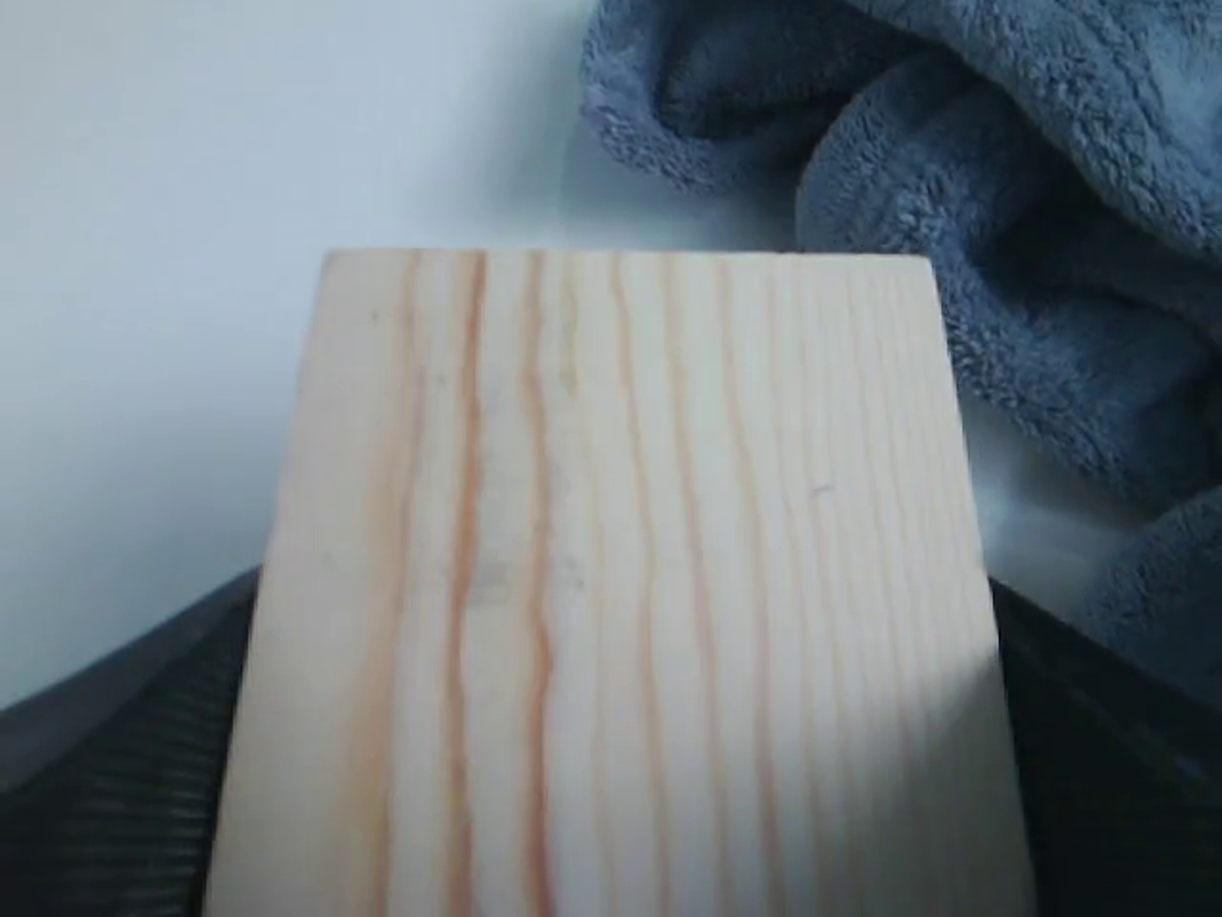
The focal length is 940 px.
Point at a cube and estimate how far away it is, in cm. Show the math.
Location: (611, 574)
Opposite edges: (260, 583), (986, 583)
Apparent size = 986 - 260 = 726 px
Real size ≈ 7.0 cm
Distance = focal length * real size / apparent size = 940 * 7.0 / 726 = 9.1 cm
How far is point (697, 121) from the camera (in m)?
0.214
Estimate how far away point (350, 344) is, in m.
0.099
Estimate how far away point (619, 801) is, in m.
0.083
